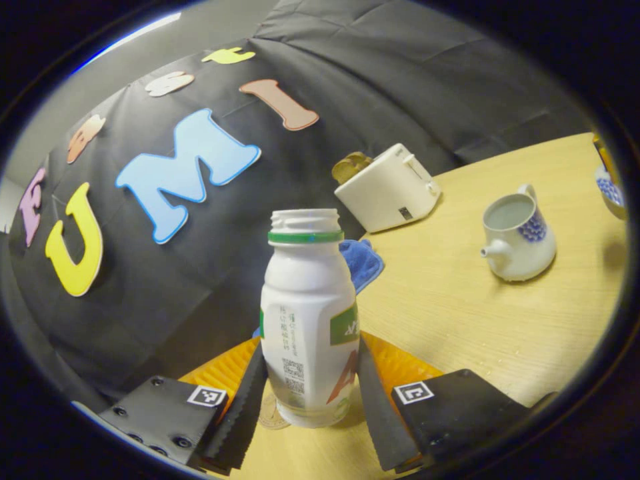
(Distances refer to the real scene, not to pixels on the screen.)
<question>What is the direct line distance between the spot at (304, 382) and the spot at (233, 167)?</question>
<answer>Straight-line distance, the spot at (304, 382) to the spot at (233, 167): 55.6 cm.</answer>
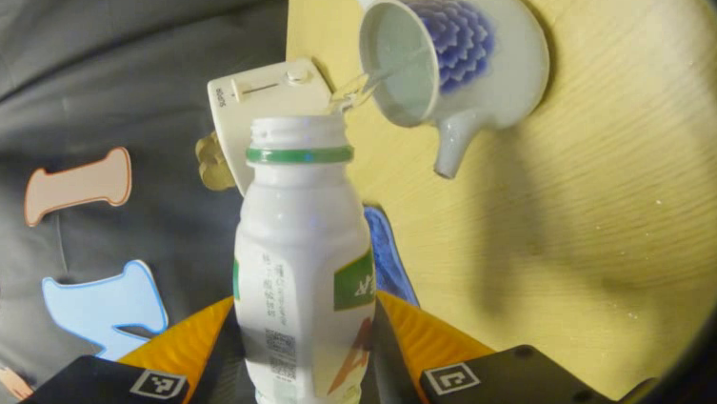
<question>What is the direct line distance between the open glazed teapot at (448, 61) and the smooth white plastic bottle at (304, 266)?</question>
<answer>Straight-line distance, the open glazed teapot at (448, 61) to the smooth white plastic bottle at (304, 266): 9.6 cm.</answer>
